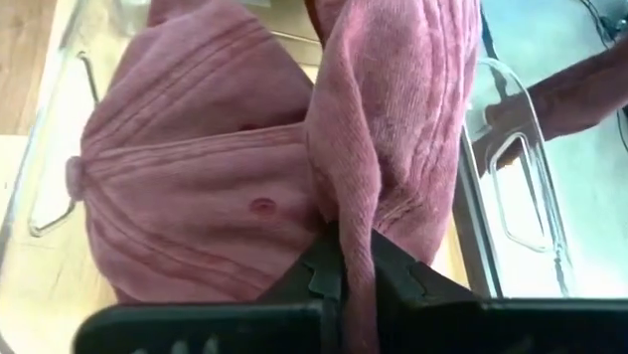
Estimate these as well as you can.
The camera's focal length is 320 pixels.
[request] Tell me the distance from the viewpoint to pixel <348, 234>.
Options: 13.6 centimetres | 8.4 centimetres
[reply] 8.4 centimetres
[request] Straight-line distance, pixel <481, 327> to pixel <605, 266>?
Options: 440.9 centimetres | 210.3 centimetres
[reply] 210.3 centimetres
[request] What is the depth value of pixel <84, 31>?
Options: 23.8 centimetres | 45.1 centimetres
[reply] 23.8 centimetres
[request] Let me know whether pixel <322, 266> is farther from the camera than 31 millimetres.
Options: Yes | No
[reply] Yes
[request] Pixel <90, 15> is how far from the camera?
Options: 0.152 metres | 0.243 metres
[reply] 0.243 metres
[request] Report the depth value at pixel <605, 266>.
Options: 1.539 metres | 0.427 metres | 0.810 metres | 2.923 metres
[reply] 1.539 metres
